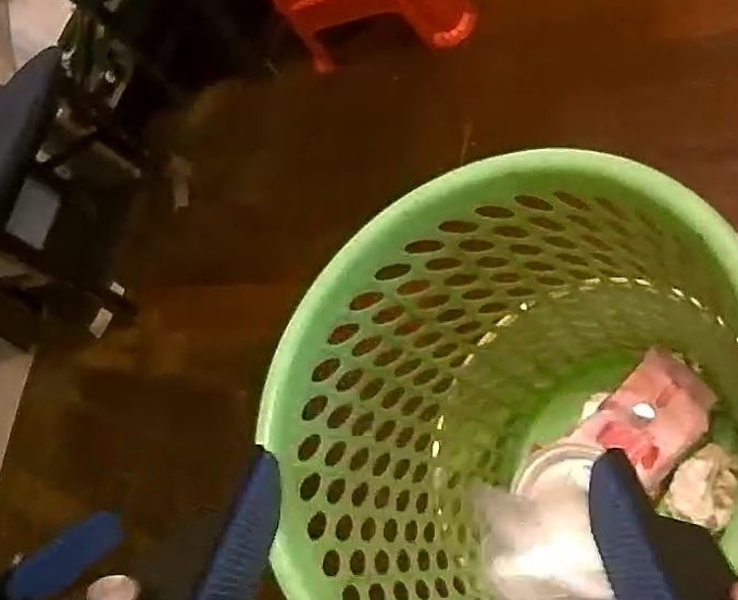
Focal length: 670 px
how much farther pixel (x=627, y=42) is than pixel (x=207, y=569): 77 centimeters
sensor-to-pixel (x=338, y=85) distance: 120 centimeters
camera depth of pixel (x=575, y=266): 41 centimeters
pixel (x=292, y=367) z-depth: 37 centimeters
